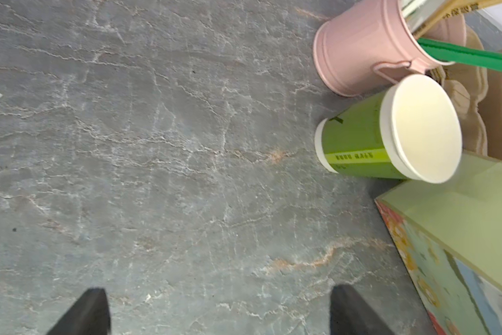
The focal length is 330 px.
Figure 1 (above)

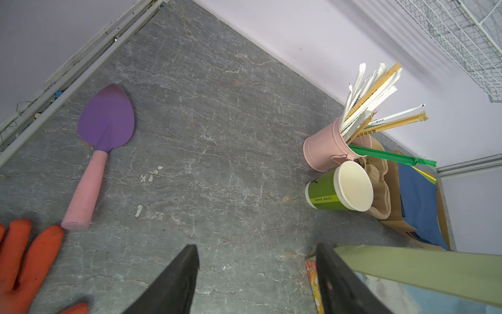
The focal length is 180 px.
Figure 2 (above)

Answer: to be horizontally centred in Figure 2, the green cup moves left.
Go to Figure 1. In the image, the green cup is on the right.
